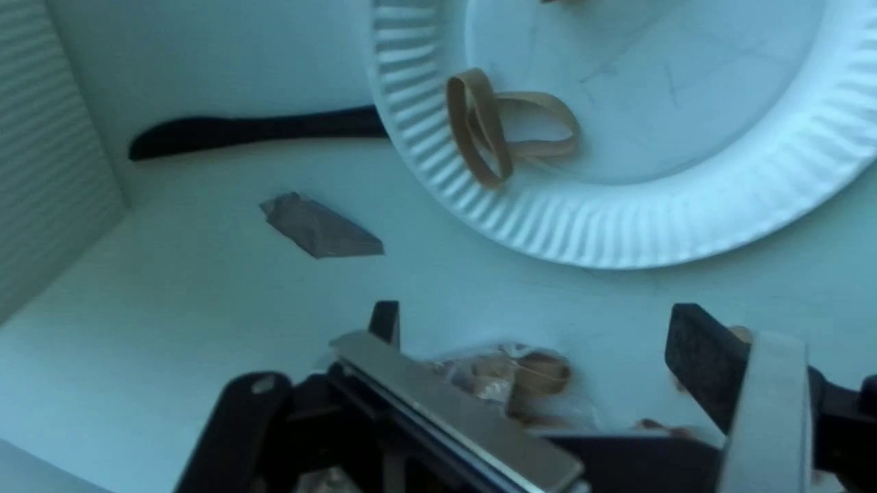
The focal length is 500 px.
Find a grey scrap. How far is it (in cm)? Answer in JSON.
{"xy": [322, 226], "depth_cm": 29.7}
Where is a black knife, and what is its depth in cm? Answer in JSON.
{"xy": [260, 131], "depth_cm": 26.3}
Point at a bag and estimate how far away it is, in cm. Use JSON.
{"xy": [506, 376], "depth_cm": 30.7}
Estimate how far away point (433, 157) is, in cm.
24.5
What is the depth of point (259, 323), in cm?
35.5
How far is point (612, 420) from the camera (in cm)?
35.2
